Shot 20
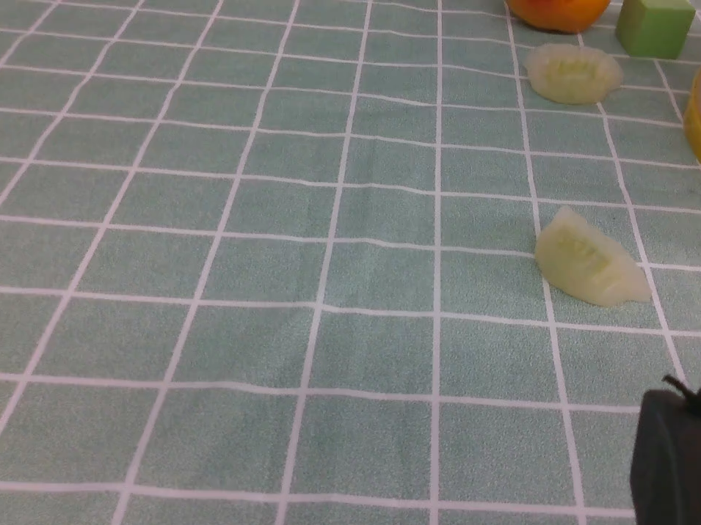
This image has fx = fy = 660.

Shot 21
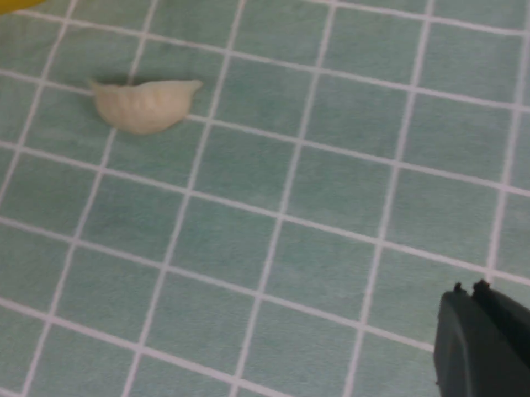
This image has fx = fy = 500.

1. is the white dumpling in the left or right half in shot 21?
Left
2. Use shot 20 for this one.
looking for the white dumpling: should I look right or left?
Right
